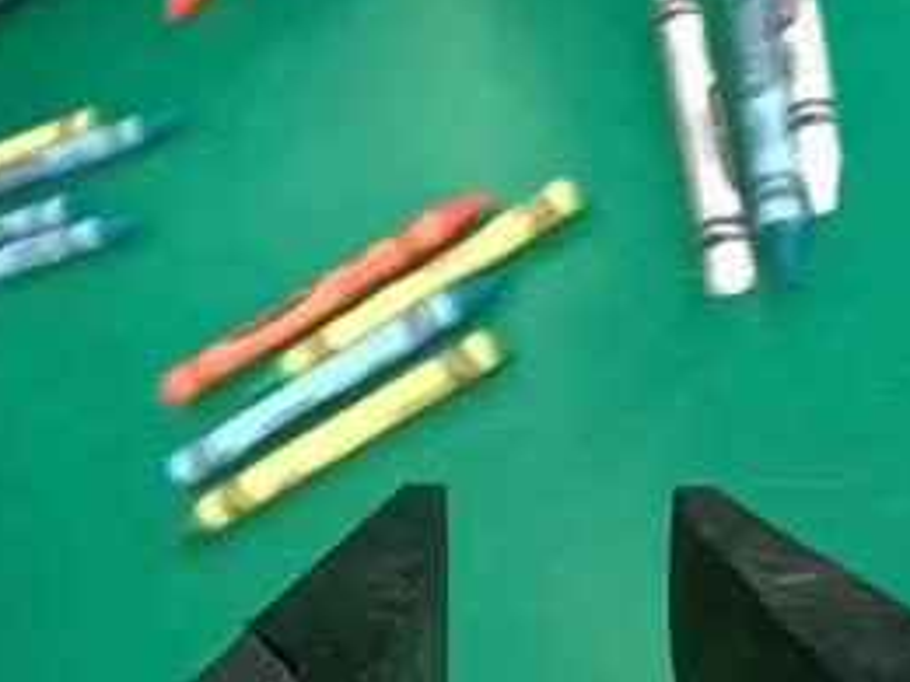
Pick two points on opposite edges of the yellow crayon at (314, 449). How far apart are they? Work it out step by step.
True size ≈ 8.1 cm
Edges: (194, 520), (496, 343)
Apparent size = √((496 - 194)² + (520 - 343)²) = 350 px
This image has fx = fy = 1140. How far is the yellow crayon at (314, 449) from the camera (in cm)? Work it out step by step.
Depth = focal length · true size / apparent size = 1140 · 8.1 / 350 = 26.4 cm
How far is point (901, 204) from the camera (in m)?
0.230
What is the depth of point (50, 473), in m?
0.295
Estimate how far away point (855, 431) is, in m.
0.217
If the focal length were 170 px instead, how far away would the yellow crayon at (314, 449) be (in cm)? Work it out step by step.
Depth = focal length · true size / apparent size = 170 · 8.1 / 350 = 3.9 cm
